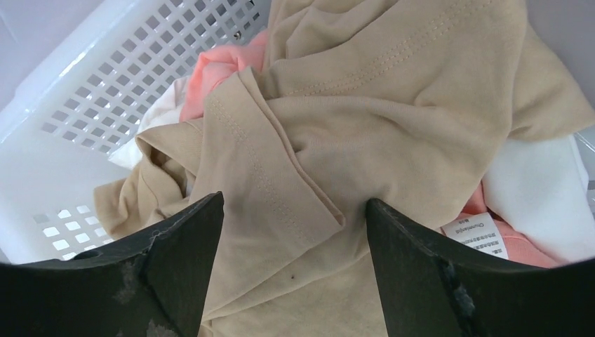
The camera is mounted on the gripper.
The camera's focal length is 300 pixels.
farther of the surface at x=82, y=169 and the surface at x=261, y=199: surface at x=82, y=169
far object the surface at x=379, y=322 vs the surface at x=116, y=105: surface at x=116, y=105
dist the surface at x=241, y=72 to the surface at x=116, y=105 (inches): 4.4
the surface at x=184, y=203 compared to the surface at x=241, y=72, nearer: surface at x=241, y=72
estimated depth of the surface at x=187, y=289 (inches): 4.1
